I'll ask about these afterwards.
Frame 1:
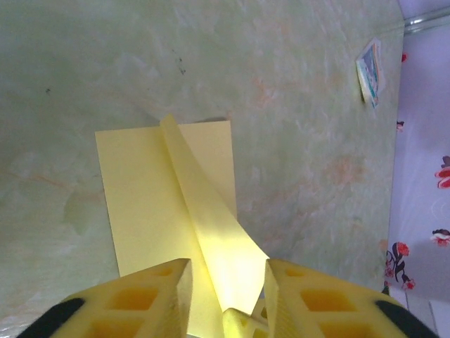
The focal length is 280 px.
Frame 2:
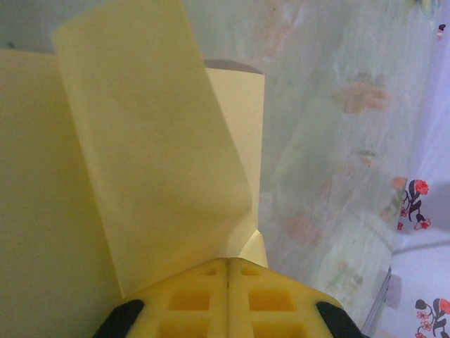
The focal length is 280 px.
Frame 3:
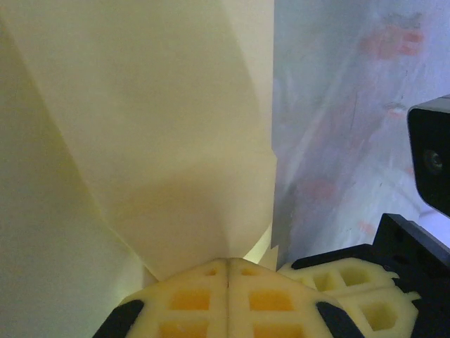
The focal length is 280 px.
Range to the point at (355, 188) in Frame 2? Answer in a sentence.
In camera coordinates, the point at (355, 188) in Frame 2 has a depth of 8.9 in.
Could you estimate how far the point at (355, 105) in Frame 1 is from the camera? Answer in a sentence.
The point at (355, 105) in Frame 1 is at a depth of 16.4 in.
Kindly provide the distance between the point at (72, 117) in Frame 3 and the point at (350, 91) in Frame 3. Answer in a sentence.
The segment joining the point at (72, 117) in Frame 3 and the point at (350, 91) in Frame 3 has a length of 5.1 in.
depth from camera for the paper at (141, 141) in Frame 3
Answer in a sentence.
The z-distance from the camera to the paper at (141, 141) in Frame 3 is 2.4 in.
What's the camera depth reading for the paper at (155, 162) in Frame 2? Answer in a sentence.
Along the camera's viewing axis, the paper at (155, 162) in Frame 2 is 2.6 in out.
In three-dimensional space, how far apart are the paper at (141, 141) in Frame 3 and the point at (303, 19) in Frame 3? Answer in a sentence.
distance from the paper at (141, 141) in Frame 3 to the point at (303, 19) in Frame 3 is roughly 2.9 in
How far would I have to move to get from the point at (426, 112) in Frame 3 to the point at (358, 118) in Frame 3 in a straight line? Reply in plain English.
Straight-line distance, the point at (426, 112) in Frame 3 to the point at (358, 118) in Frame 3: 2.5 in.
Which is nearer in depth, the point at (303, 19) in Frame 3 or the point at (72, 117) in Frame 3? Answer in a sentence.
The point at (303, 19) in Frame 3 and the point at (72, 117) in Frame 3 differ in depth, and the closer of them is the point at (72, 117) in Frame 3.
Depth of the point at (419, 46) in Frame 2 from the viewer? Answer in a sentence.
The scene depth at the point at (419, 46) in Frame 2 is 13.7 in.
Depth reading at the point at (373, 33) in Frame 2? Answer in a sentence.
The image puts the point at (373, 33) in Frame 2 at a depth of 7.4 in.
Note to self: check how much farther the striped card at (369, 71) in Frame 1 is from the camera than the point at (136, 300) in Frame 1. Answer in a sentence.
The depth offset of the striped card at (369, 71) in Frame 1 relative to the point at (136, 300) in Frame 1 is 14.4 in.
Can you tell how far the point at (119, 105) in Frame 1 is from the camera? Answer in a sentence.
Measured from the camera, the point at (119, 105) in Frame 1 is 5.8 in away.
